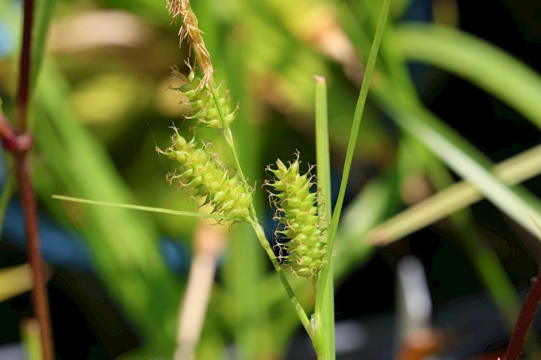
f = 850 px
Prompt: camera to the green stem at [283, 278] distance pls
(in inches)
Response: 4.0 inches

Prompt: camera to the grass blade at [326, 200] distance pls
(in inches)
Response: 4.6 inches

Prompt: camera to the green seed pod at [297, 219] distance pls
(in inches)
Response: 4.0 inches

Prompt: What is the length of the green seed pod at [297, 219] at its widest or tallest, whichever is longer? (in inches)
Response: 0.6 inches

